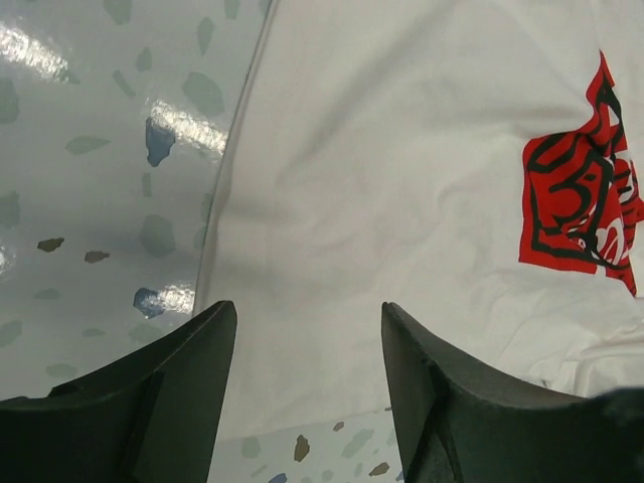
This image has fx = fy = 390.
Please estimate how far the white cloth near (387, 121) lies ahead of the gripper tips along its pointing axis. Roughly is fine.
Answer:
12 cm.
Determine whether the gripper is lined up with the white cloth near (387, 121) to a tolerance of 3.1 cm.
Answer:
No.
